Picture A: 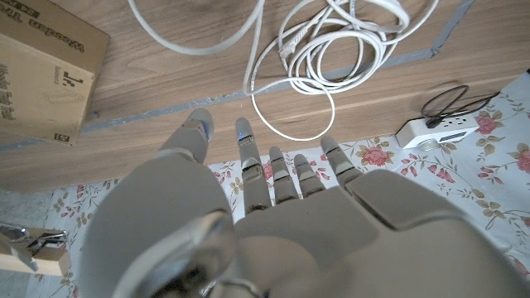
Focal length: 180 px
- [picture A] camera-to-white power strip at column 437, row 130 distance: 449 millimeters.
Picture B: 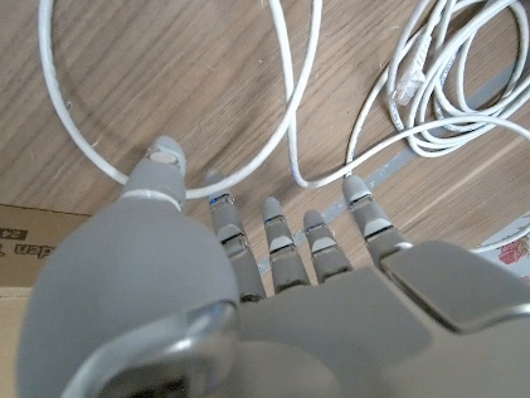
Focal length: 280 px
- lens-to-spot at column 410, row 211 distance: 338 millimeters.
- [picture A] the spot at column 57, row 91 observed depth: 224 millimeters.
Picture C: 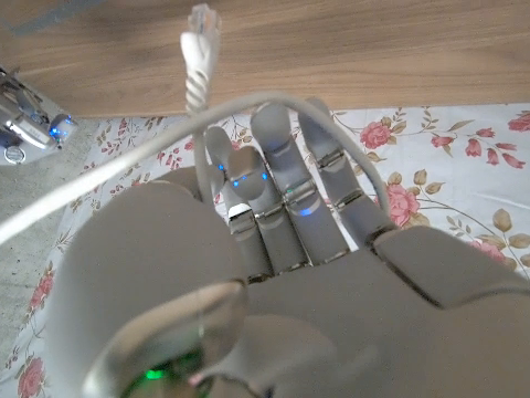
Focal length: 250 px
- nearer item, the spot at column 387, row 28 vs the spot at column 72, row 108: The spot at column 387, row 28.
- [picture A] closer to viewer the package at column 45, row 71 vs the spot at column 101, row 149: The package at column 45, row 71.
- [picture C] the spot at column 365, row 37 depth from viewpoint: 328 millimeters.
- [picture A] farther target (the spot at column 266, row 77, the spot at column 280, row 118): The spot at column 280, row 118.
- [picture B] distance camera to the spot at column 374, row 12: 199 millimeters.
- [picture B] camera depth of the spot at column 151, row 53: 164 millimeters.
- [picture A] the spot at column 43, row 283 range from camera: 605 millimeters.
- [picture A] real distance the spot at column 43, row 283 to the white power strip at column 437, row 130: 1237 millimeters.
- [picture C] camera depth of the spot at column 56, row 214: 797 millimeters.
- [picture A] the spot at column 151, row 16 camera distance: 223 millimeters.
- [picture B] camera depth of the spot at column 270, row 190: 248 millimeters.
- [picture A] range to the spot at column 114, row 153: 500 millimeters.
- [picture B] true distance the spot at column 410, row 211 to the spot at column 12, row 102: 368 millimeters.
